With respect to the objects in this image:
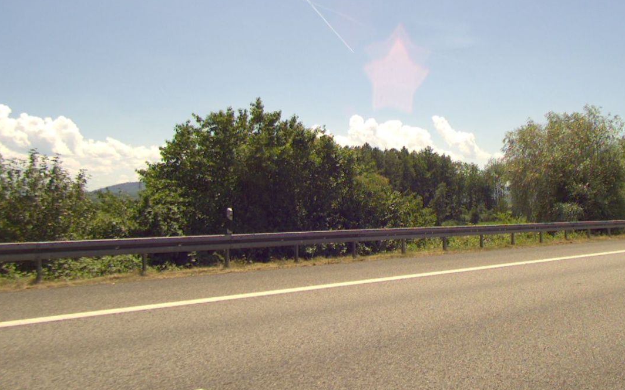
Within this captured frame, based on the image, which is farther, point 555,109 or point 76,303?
point 555,109

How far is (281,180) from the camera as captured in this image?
17324mm

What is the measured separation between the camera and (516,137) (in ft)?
111

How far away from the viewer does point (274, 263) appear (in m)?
14.0

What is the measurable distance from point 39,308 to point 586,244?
17672 millimetres

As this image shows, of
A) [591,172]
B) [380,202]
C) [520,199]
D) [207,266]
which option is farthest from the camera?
[520,199]

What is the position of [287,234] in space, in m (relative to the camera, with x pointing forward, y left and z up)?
(14.20, 0.59, -0.93)

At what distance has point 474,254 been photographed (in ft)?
53.3

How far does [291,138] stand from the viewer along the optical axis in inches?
688

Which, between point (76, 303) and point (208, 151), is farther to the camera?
point (208, 151)

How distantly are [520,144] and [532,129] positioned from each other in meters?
1.07

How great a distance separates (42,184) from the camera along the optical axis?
1381 cm

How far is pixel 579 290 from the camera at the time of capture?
9590mm

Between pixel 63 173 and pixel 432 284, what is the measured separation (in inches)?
360

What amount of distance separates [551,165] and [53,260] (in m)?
25.1

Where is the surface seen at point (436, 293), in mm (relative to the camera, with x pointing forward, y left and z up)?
(9143, -1977, -1509)

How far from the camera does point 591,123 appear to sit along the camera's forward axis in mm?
31065

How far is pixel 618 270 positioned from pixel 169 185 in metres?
11.7

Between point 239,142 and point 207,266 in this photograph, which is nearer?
point 207,266

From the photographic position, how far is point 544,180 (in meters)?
30.2

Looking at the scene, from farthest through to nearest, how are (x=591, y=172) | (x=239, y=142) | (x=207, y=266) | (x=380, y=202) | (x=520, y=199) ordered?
(x=520, y=199), (x=591, y=172), (x=380, y=202), (x=239, y=142), (x=207, y=266)

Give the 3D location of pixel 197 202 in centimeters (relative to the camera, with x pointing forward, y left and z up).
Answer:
(1610, 312, -19)

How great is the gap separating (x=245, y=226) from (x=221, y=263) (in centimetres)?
323
